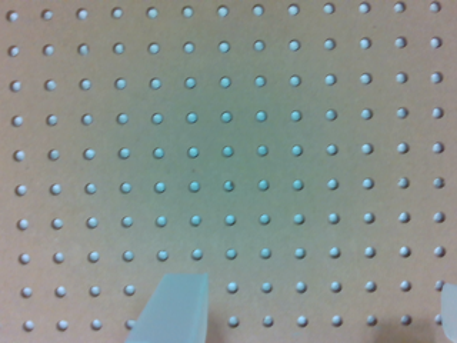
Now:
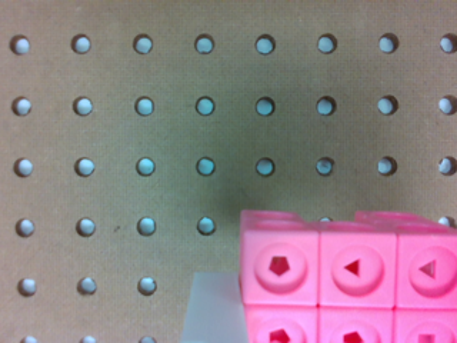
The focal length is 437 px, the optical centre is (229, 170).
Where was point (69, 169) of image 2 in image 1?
[51, 328]
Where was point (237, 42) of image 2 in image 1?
[146, 255]
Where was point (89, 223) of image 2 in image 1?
out of view
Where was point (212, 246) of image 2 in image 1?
out of view
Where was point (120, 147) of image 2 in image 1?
[80, 315]
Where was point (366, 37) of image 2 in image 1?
[218, 251]
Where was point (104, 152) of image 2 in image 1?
[71, 318]
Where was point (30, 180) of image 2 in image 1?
[30, 334]
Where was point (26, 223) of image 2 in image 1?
out of view
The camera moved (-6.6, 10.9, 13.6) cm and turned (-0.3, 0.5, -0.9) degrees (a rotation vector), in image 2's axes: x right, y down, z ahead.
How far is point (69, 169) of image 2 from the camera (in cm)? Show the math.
Match in image 1: (51, 328)
Lens distortion: small
Without the rotation = (51, 328) rotated by (0.3, -0.5, 0.9) degrees = (44, 323)
Disparity in y = 323 - 169 = 154 px
Pixels from centre = 323 - 170 = 153 px
Depth = (focal length * move down - pixels from centre * move ahead) / disparity = (437 * 10.9 - 153 * 13.6) / 154 = (4763.3 - 2080.8) / 154 = 2682.5 / 154 = 17.4 cm
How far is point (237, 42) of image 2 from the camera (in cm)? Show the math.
Match in image 1: (146, 255)
Lens distortion: small
Without the rotation = (146, 255) rotated by (0.3, -0.5, 0.9) degrees = (141, 251)
Disparity in y = 251 - 42 = 209 px
Pixels from centre = 251 - 170 = 81 px
Depth = (focal length * move down - pixels from centre * move ahead) / disparity = (437 * 10.9 - 81 * 13.6) / 209 = (4763.3 - 1101.6) / 209 = 3661.7 / 209 = 17.5 cm
